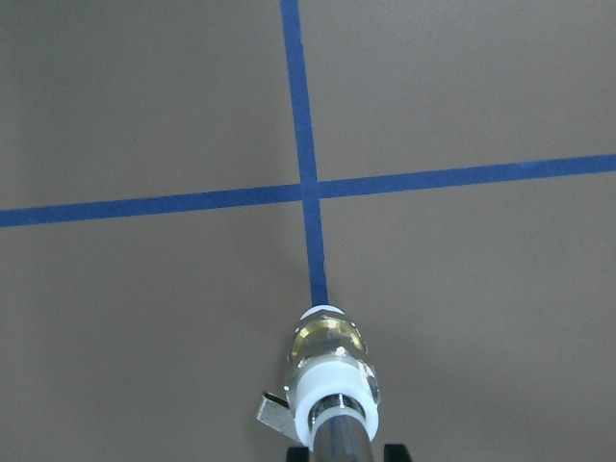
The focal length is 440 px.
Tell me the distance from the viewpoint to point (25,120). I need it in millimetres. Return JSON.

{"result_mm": 257}

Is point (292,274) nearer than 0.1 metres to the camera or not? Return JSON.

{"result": false}

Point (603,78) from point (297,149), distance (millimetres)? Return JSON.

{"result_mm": 178}

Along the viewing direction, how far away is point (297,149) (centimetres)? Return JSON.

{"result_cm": 25.7}

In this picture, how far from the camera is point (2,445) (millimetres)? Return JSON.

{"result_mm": 279}

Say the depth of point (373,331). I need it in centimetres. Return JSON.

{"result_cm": 26.8}

